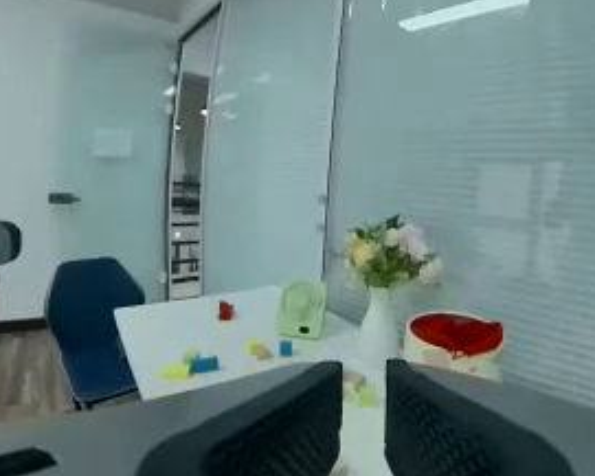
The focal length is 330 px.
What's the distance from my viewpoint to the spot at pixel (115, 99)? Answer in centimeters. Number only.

225.0

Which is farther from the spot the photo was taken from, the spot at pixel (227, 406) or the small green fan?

small green fan

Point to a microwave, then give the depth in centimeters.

not found

